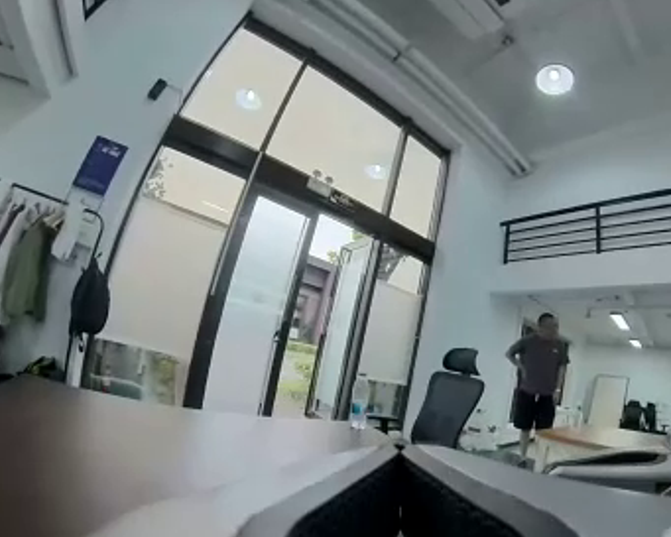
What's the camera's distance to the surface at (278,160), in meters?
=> The surface at (278,160) sits about 3.136 meters away.
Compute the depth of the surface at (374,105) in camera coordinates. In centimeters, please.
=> Estimated at 386.6 centimeters.
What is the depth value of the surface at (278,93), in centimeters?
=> Maybe 323.1 centimeters.
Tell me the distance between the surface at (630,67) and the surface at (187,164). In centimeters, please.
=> 562.5 centimeters or so.
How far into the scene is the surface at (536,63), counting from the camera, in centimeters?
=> 336.8 centimeters.
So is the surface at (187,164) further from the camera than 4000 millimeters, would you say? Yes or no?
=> no
